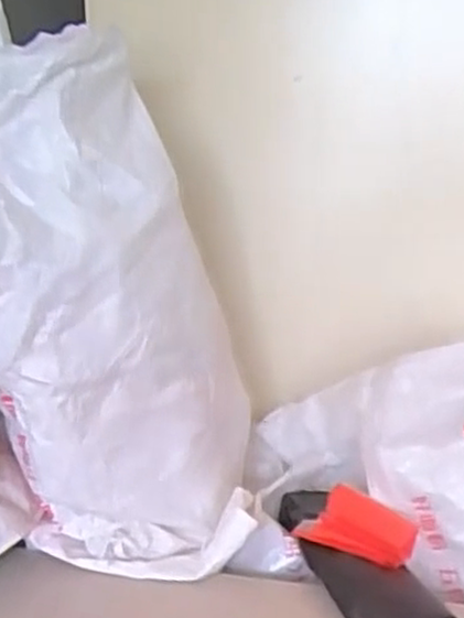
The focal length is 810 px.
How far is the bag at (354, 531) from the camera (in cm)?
102.0
